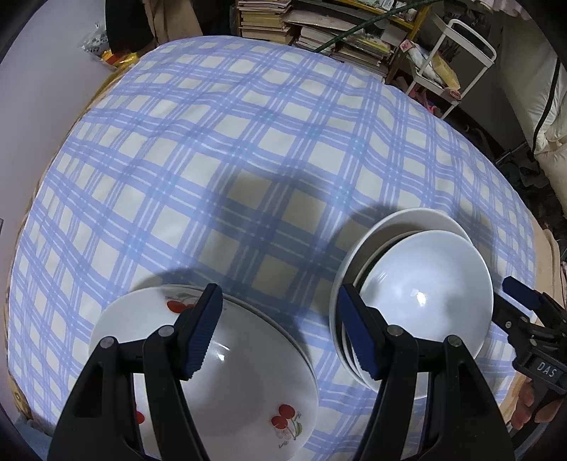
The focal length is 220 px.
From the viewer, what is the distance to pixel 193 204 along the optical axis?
17.5 cm

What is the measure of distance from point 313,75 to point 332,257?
0.236 meters

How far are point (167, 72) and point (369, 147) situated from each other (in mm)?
292

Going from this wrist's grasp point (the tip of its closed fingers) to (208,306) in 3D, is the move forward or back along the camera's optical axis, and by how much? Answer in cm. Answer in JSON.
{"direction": "back", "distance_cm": 3.7}

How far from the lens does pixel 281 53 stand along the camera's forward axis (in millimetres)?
243

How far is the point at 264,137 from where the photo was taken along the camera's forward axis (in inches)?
7.72

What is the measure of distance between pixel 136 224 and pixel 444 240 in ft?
0.795

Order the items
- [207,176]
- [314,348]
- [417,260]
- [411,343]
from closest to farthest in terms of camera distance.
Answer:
[411,343] → [417,260] → [314,348] → [207,176]

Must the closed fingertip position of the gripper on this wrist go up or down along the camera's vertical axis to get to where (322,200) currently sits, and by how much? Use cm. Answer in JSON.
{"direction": "up", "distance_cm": 6.0}

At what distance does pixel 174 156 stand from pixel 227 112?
74 millimetres

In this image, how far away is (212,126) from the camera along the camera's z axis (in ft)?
0.643

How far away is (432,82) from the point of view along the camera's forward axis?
0.465 metres

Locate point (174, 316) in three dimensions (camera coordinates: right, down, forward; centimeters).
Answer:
(-7.9, 6.3, 14.0)

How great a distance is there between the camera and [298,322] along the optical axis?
0.532 feet

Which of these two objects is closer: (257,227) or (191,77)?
(257,227)

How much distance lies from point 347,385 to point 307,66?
376 mm

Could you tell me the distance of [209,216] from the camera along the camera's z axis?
17.3 cm

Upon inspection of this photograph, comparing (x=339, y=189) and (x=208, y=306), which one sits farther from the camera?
(x=339, y=189)

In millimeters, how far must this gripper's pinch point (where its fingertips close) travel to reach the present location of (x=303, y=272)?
42

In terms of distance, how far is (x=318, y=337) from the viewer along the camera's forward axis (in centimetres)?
16.1

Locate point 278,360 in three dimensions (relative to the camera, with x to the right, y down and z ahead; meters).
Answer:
(-0.001, 0.088, 0.130)

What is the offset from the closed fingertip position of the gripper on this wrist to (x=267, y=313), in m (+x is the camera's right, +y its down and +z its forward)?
(-0.010, 0.029, 0.030)

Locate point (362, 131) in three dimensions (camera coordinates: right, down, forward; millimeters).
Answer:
(88, -108, 208)

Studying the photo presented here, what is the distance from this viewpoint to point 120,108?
0.201m

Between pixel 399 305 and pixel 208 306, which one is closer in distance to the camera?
pixel 208 306

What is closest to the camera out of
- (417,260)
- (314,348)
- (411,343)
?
(411,343)
